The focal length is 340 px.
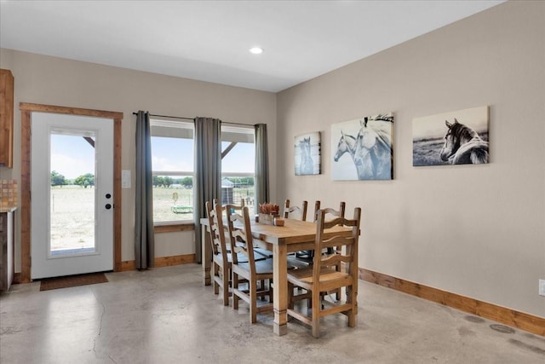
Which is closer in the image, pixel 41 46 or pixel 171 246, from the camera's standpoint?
pixel 41 46

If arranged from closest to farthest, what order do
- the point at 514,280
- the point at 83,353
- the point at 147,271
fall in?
the point at 83,353 < the point at 514,280 < the point at 147,271

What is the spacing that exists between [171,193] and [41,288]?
199 cm

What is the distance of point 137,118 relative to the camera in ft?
15.6

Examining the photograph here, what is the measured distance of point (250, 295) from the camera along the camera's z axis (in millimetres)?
2945

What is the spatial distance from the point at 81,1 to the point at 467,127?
3673 millimetres

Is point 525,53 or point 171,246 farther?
point 171,246

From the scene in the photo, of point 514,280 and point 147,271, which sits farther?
point 147,271

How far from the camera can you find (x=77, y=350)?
2.46m

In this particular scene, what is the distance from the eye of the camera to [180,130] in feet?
17.2

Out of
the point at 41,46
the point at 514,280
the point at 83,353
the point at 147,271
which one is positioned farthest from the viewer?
the point at 147,271

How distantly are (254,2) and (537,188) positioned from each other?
2.85 meters

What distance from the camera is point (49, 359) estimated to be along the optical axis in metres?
2.34

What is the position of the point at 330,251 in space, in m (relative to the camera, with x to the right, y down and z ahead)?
(0.61, 0.72, 3.55)

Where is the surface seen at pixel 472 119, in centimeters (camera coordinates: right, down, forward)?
(186, -58, 315)

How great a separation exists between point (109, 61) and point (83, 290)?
2885 millimetres

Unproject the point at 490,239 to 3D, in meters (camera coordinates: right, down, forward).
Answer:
(1.97, 0.52, 3.05)

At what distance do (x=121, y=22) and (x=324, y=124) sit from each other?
287 centimetres

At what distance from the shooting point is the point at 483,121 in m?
3.07

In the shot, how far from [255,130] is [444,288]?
3.71 metres

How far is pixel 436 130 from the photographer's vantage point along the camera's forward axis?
3.45m

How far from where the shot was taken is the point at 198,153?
515cm

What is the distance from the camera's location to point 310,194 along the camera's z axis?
5234 millimetres
